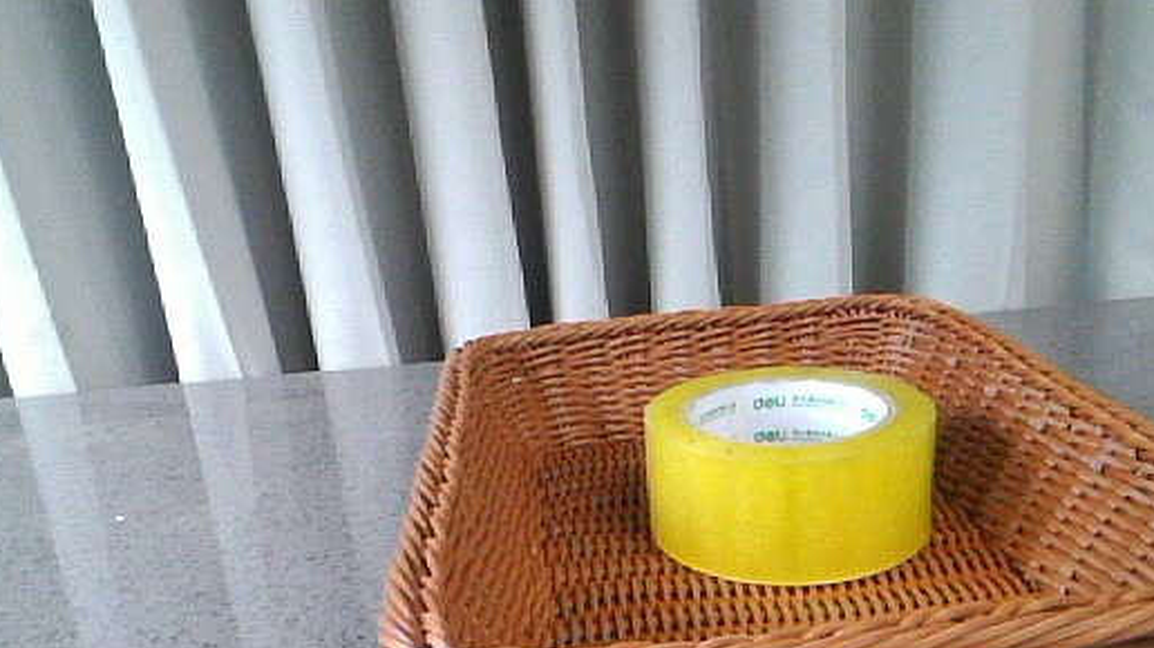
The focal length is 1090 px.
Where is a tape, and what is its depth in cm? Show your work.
Pixel: (788, 472)
Edge pixels: (647, 477), (933, 477)
Size in the image = 933 - 647 = 286 px
True size ≈ 10.5 cm
Distance from the camera = focal length · true size / size in the image = 1090 · 10.5 / 286 = 40.0 cm
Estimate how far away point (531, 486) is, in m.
0.47
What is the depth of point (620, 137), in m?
0.72
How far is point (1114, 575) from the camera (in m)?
0.34
